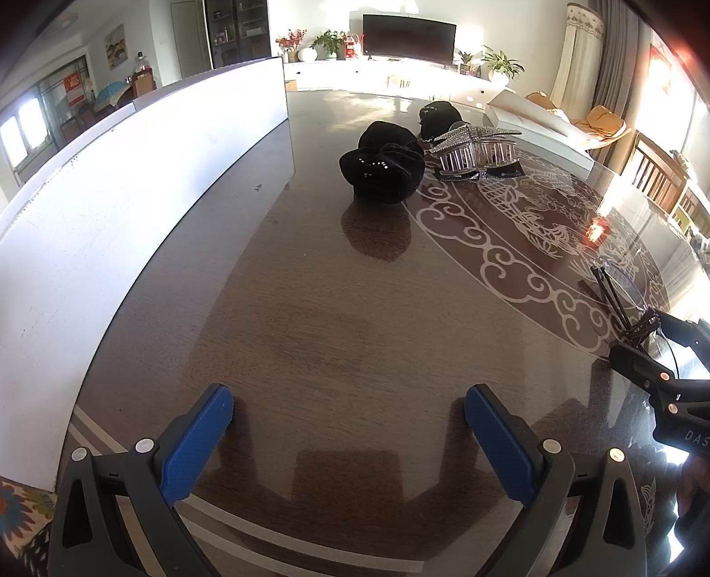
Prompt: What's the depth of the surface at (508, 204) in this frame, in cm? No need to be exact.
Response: 21

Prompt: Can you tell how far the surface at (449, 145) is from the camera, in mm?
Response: 210

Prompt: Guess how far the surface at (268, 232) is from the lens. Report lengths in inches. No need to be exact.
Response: 7

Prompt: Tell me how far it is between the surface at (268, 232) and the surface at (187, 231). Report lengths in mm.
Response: 69

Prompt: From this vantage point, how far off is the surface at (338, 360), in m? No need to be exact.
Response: 0.12

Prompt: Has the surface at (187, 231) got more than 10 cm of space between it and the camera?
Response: yep

